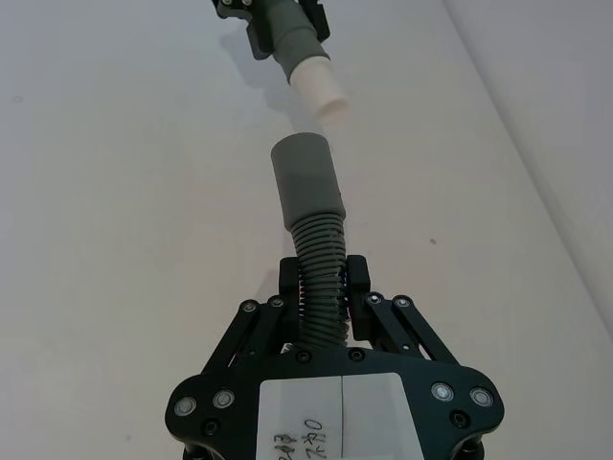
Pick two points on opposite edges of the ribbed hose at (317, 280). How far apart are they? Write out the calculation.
Physical span ≈ 1.8 cm
Edge pixels: (301, 281), (343, 280)
Span in the image = √((343 − 301)² + (281 − 280)²) = 42 px
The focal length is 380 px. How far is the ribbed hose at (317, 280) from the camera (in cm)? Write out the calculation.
Depth = focal length × physical span ÷ span in the image = 380 × 1.8 ÷ 42 = 16.3 cm
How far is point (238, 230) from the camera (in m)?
0.268
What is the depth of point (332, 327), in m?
0.158
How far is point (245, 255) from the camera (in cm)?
26.3
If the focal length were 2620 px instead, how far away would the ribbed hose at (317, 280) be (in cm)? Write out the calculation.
Depth = focal length × physical span ÷ span in the image = 2620 × 1.8 ÷ 42 = 112.3 cm
